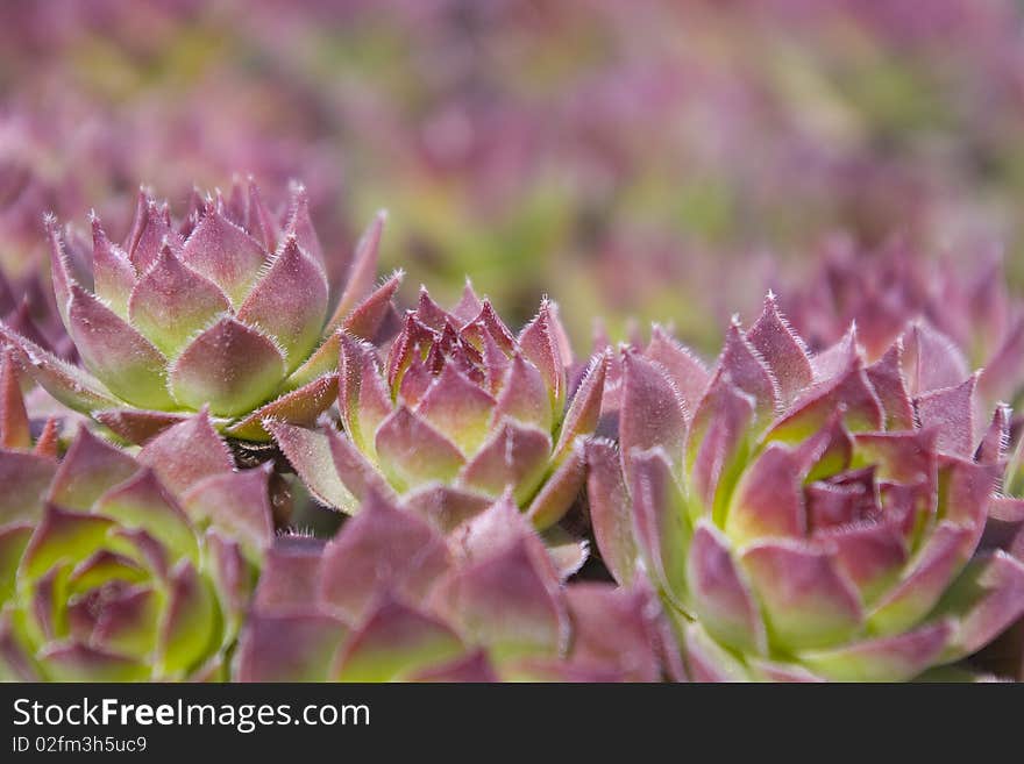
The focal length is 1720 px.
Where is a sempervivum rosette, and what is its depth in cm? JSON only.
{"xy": [439, 609], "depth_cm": 17.3}
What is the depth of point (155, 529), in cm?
17.6
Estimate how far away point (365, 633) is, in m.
0.167
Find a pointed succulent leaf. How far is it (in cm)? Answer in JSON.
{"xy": [289, 302], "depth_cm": 19.4}
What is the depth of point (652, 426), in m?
0.185
